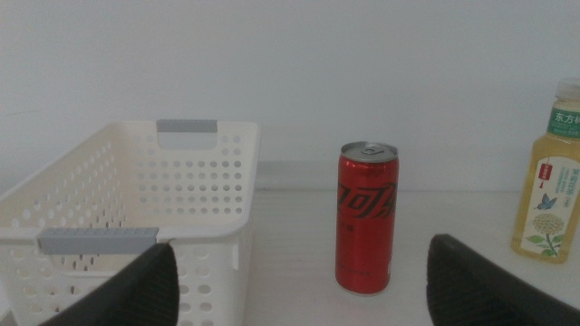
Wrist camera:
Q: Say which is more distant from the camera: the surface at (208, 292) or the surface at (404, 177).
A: The surface at (404, 177).
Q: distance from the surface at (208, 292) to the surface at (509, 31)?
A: 0.514 m.
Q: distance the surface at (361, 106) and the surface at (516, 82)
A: 0.218 m.
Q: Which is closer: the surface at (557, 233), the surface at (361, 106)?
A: The surface at (557, 233).
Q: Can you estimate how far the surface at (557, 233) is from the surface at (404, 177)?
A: 0.230 m.
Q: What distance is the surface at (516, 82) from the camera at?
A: 0.582 m.
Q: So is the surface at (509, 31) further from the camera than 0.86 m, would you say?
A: No.
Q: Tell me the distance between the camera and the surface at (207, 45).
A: 0.565 m.
